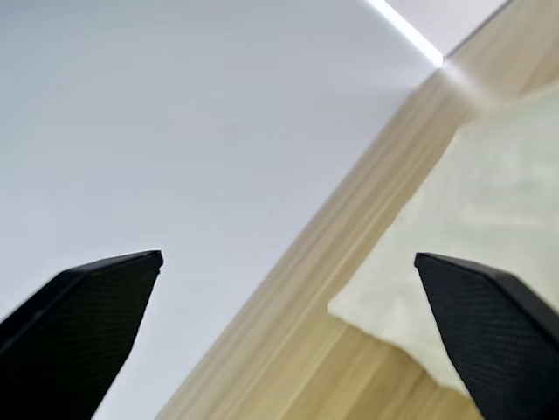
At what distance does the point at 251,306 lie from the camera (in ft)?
1.84

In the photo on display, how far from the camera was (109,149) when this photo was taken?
0.57 metres

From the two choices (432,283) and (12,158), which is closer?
(432,283)

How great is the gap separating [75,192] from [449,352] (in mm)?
680

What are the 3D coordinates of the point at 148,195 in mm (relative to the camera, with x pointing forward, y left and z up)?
(569, 292, 66)

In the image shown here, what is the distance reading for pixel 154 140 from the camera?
58.9cm

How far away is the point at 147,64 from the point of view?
61.0 cm

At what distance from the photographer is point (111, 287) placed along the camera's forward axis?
2.71 inches

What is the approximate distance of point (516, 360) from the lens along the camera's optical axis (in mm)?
54

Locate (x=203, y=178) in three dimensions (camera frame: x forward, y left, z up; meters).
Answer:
(0.599, 0.181, 0.107)

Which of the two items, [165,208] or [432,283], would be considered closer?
[432,283]

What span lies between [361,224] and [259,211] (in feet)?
0.90

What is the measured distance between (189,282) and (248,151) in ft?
1.07

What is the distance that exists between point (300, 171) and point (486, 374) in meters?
0.61

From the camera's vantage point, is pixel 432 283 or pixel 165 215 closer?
pixel 432 283

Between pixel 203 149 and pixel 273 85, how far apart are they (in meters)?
0.24

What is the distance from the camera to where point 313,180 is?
660mm

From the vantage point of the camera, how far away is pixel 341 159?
0.68 m

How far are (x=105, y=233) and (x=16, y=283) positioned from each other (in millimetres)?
184

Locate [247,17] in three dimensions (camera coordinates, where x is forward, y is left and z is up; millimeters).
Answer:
(658, 90, 517)

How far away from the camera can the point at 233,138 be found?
621 millimetres
